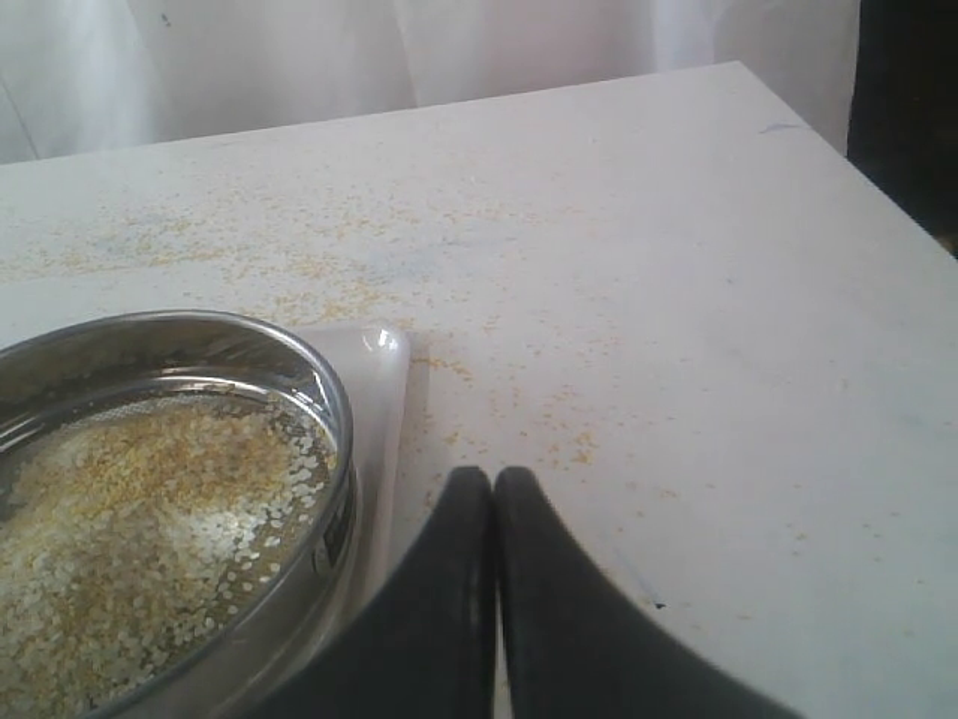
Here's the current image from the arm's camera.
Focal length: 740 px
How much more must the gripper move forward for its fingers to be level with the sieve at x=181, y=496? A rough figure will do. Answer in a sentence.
The approach-axis offset between the TCP and the sieve at x=181, y=496 is 7 inches.
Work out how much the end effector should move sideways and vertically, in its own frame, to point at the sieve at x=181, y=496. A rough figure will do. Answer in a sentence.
Aligning the claw with the sieve at x=181, y=496 in the gripper frame takes 5 inches to the left and 4 inches down.
